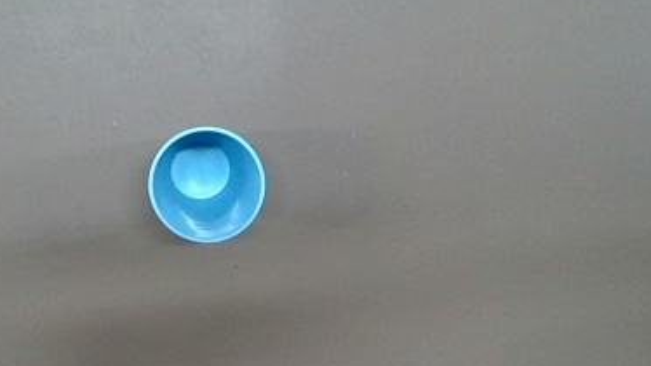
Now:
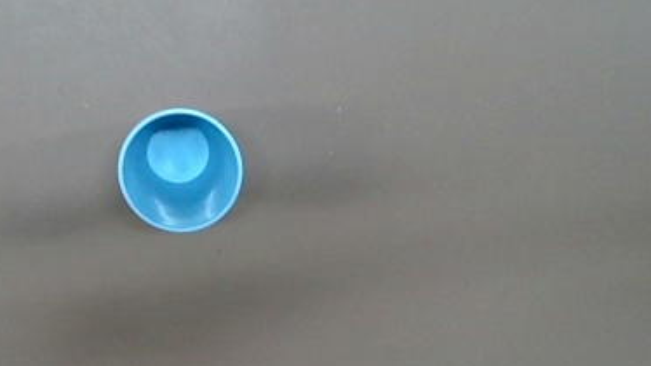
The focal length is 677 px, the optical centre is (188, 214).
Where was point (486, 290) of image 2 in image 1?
[490, 309]
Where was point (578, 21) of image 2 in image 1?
[579, 58]
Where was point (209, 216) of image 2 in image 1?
[232, 230]
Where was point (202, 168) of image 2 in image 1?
[223, 185]
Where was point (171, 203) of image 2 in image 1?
[196, 216]
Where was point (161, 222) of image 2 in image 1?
[187, 233]
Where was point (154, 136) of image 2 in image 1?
[178, 155]
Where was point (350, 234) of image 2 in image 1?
[362, 252]
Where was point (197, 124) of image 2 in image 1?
[220, 143]
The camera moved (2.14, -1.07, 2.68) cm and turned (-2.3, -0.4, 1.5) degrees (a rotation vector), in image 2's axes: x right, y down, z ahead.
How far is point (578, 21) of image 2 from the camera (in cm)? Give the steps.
In image 1: (579, 58)
Lens distortion: small
Without the rotation = (579, 58) rotated by (2.3, 0.4, -1.5) degrees = (585, 18)
Disparity in x = 585 - 578 = 7 px, too small to triangulate
Depth by eye: about 51.9 cm
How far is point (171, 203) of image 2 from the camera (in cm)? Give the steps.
In image 1: (196, 216)
Lens distortion: small
Without the rotation = (196, 216) rotated by (2.3, 0.4, -1.5) degrees = (200, 189)
Disparity in x = 200 - 171 = 29 px
Pixels from centre = 200 - 188 = 12 px
Depth = (focal length * move right - pixels from centre * move ahead) / disparity = (677 * 2.14 - 12 * 2.68) / 29 = (1448.78 - 32.16) / 29 = 1416.62 / 29 = 48.8 cm
